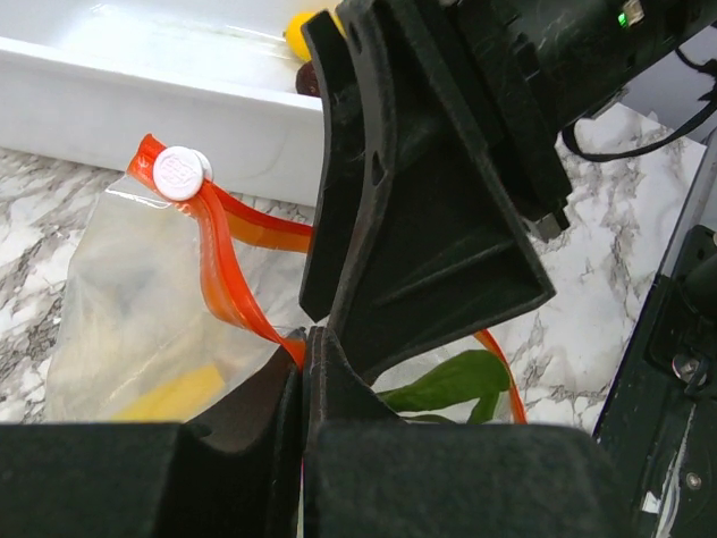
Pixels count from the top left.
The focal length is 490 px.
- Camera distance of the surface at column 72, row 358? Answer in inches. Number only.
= 14.0
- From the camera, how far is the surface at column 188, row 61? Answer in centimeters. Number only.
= 56.5
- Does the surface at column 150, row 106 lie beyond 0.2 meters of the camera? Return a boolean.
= True
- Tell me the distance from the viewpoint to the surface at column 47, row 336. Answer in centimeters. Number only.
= 37.0
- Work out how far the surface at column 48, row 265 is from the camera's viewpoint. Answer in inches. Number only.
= 15.8
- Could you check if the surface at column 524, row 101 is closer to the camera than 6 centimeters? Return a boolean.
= False
